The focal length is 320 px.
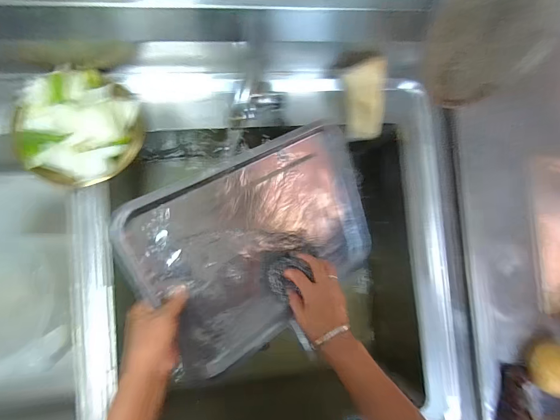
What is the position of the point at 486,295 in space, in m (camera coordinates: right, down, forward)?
(0.353, 0.147, 0.551)

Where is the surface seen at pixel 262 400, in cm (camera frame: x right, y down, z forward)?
(-4.1, 44.4, 74.4)

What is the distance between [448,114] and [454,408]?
50.3cm

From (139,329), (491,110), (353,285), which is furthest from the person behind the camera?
(353,285)

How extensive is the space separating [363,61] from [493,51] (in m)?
0.181

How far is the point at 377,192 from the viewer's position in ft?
2.627

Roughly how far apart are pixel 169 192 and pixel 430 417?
1.836 ft

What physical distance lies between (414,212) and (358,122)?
188mm

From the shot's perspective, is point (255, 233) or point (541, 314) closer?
point (255, 233)

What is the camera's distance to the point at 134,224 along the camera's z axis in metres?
0.397

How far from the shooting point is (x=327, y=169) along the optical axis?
562mm

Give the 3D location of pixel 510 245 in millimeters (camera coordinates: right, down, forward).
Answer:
(407, 62, 569)

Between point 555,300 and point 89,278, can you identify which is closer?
point 89,278

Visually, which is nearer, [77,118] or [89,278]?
[77,118]

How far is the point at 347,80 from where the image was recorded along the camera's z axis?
0.538m

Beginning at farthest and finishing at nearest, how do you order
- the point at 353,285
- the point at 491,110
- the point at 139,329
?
the point at 353,285 > the point at 491,110 > the point at 139,329

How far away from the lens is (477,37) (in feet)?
1.549

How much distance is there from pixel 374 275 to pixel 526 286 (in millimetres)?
289

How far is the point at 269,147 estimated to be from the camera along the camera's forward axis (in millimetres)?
489

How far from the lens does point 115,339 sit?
481 mm

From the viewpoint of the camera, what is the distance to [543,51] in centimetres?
44.2

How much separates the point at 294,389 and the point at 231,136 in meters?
0.609

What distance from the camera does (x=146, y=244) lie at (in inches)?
16.10
